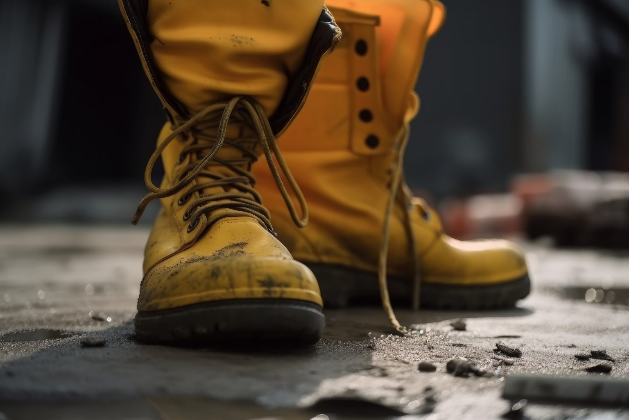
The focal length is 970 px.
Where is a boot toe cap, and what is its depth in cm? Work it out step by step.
Location: (226, 281)
Opposite edges: (141, 284), (314, 277)
Apparent span = sqrt((314 - 141)^2 + (284 - 277)^2) = 173 px
True span: about 9.8 cm
Depth = focal length * true span / apparent span = 970 * 9.8 / 173 = 54.9 cm
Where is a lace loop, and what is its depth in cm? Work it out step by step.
Location: (210, 159)
Opposite edges: (147, 164), (289, 170)
Apparent span = sqrt((289 - 147)^2 + (170 - 164)^2) = 142 px
True span: about 8.9 cm
Depth = focal length * true span / apparent span = 970 * 8.9 / 142 = 60.8 cm
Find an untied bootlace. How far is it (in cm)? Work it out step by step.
Location: (408, 226)
Opposite edges: (397, 332), (406, 124)
Apparent span = sqrt((406 - 397)^2 + (332 - 124)^2) = 208 px
True span: about 16.1 cm
Depth = focal length * true span / apparent span = 970 * 16.1 / 208 = 75.1 cm
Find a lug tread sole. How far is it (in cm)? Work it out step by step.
Location: (401, 290)
Opposite edges: (320, 284), (523, 297)
Apparent span = sqrt((523 - 320)^2 + (297 - 284)^2) = 203 px
True span: about 16.1 cm
Depth = focal length * true span / apparent span = 970 * 16.1 / 203 = 76.9 cm
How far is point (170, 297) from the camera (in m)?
0.556
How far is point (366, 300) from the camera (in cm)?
76.4
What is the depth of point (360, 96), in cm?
74.8
